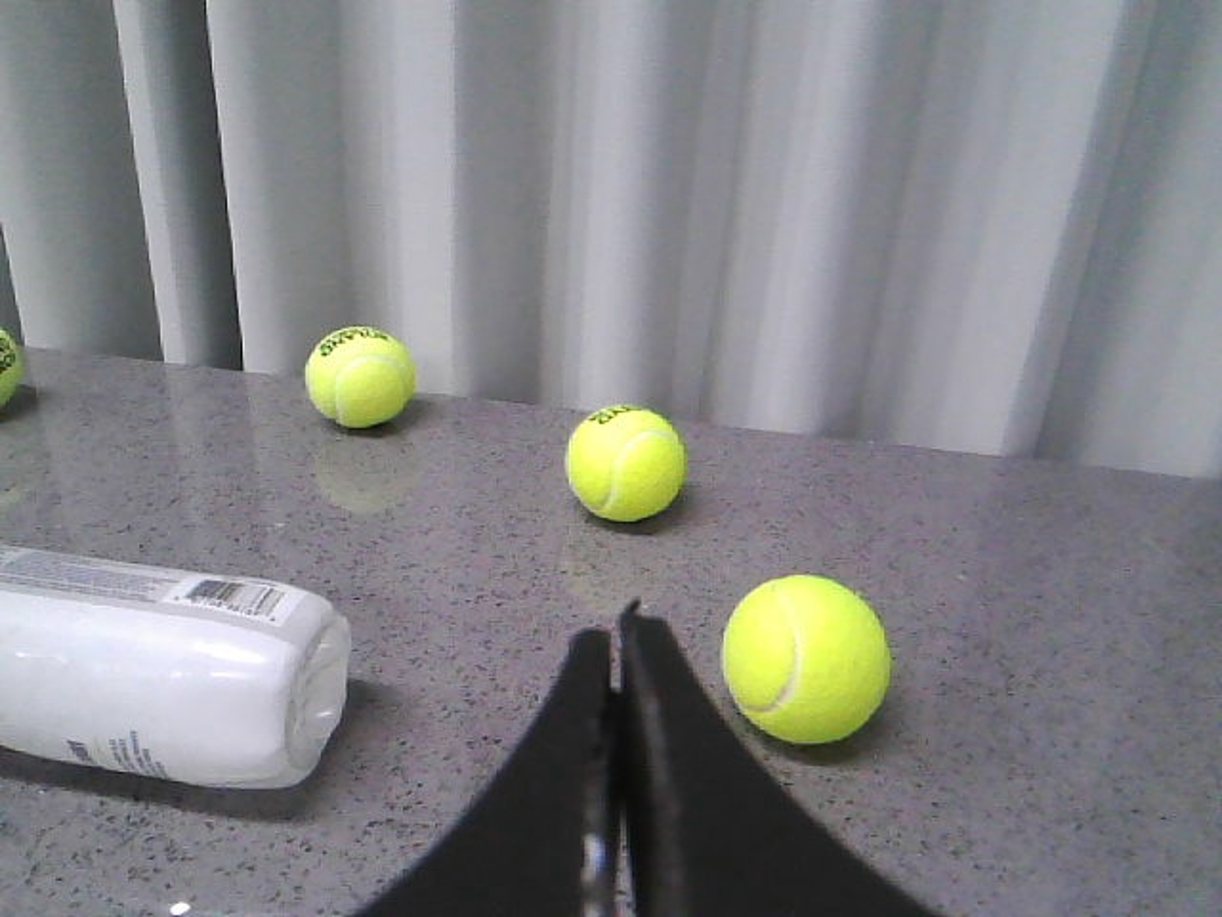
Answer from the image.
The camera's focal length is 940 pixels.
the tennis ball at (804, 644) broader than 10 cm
nope
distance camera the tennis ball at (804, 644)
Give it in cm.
35.6
